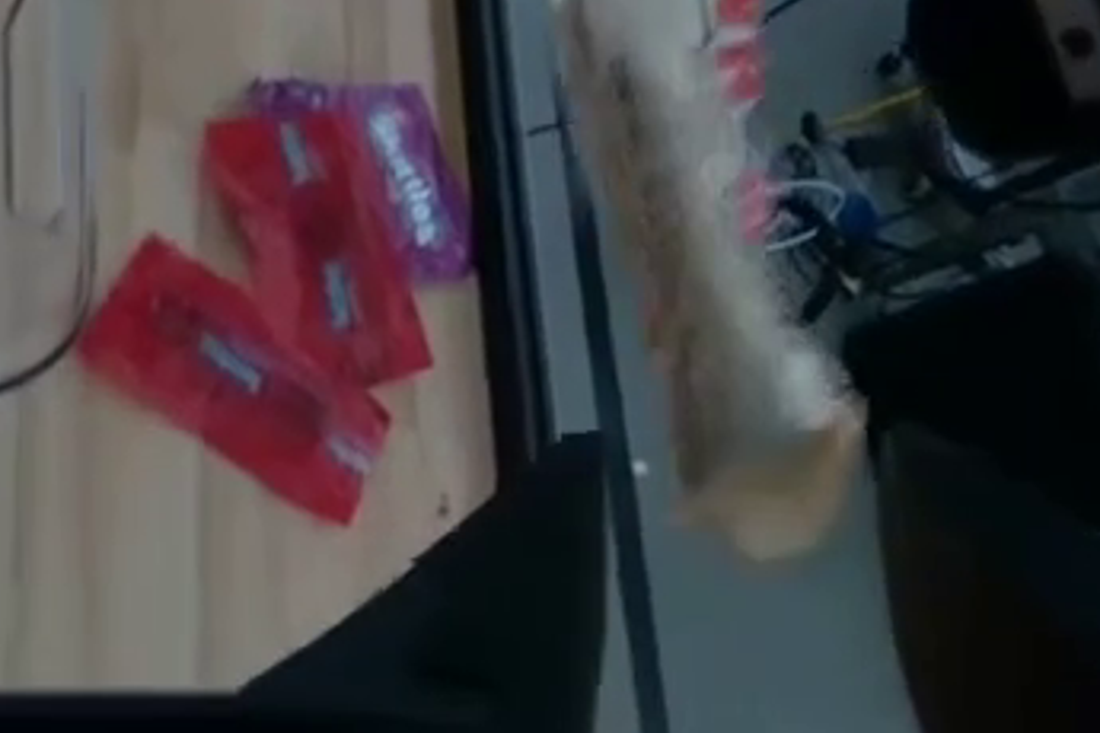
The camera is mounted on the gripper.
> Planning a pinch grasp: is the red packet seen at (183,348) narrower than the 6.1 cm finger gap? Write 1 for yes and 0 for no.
1
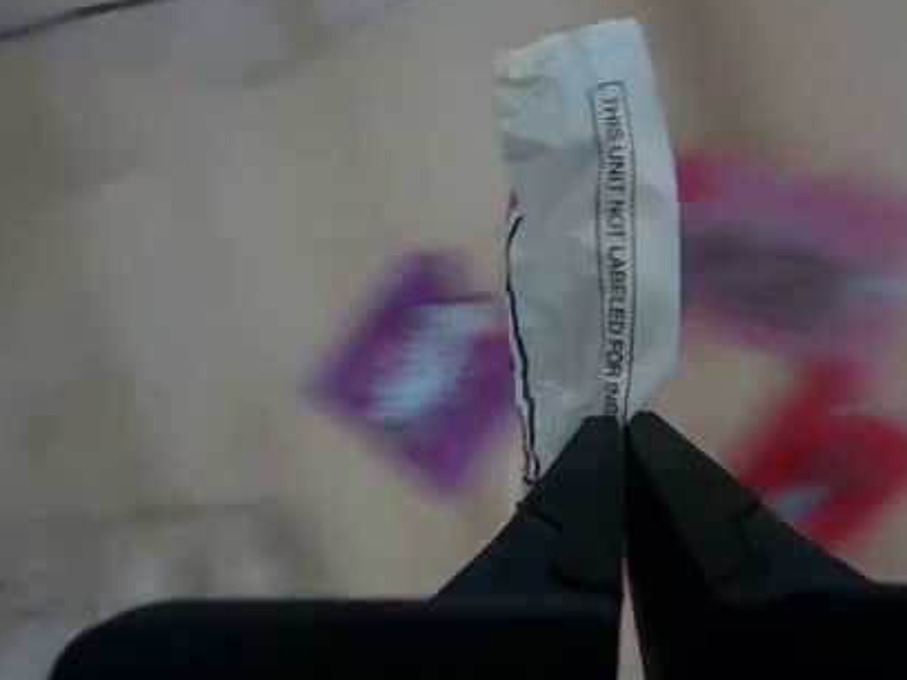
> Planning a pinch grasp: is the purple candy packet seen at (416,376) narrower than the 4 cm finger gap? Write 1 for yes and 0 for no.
0
